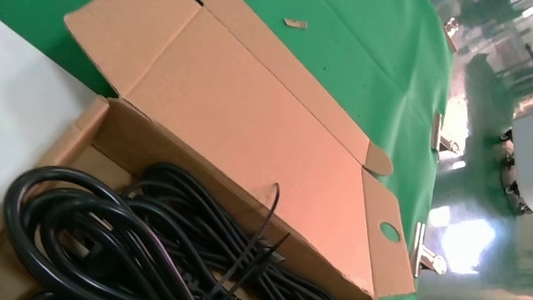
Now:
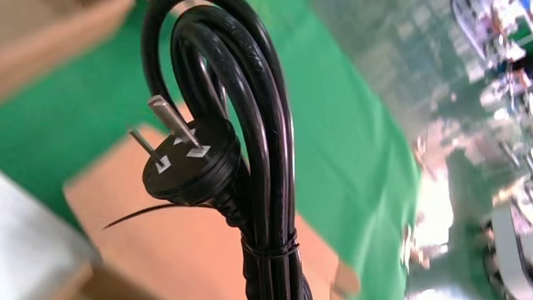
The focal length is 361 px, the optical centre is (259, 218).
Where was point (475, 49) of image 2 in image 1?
out of view
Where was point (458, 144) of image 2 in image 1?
[478, 52]
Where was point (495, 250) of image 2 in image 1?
[514, 161]
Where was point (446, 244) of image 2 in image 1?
[461, 158]
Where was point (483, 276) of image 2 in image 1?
[498, 188]
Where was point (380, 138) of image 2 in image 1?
[409, 14]
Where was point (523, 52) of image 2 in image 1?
out of view
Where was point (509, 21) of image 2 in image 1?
out of view
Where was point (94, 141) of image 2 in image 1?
out of view
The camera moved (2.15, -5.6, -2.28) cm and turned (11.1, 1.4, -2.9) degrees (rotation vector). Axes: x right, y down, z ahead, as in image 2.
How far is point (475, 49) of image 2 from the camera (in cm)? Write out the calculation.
In image 1: out of view, so can't triangulate
Depth ≈ 526.9 cm
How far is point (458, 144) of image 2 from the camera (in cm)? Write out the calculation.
In image 1: (478, 52)
Lens distortion: small
Corrected for the turn = (478, 52) rotated by (-11.1, -1.4, 2.9) degrees = (459, 142)
Shift in y = 142 − 144 = -2 px, too small to triangulate
Depth ≈ 368.3 cm
